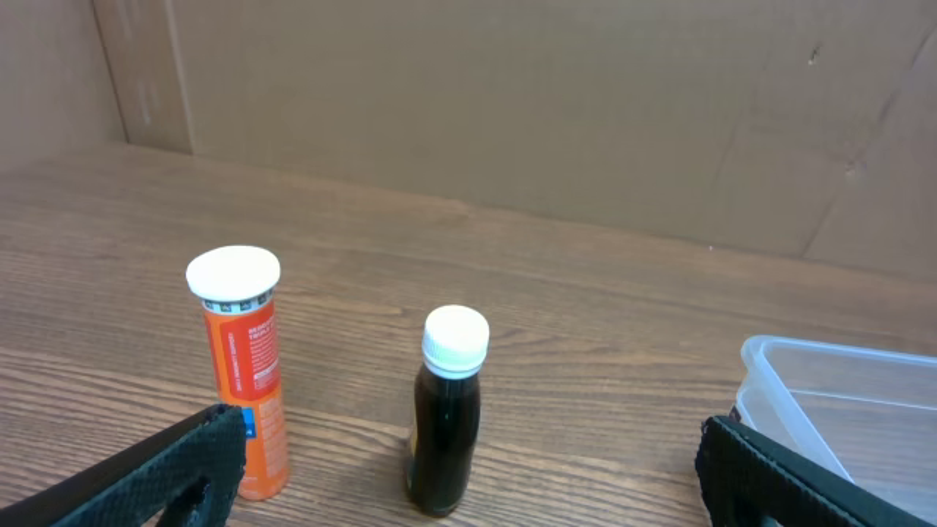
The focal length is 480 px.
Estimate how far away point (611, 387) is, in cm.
35.6
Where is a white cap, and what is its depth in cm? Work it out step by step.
Pixel: (457, 324)
Endpoints: (450, 379), (460, 306)
Size in pixels = sqrt((460 - 450)^2 + (379 - 306)^2) = 74 px
Actual size ≈ 3.5 cm
Depth = focal length * actual size / size in pixels = 480 * 3.5 / 74 = 22.7 cm
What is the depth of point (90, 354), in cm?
31.4
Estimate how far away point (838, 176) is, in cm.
54.6
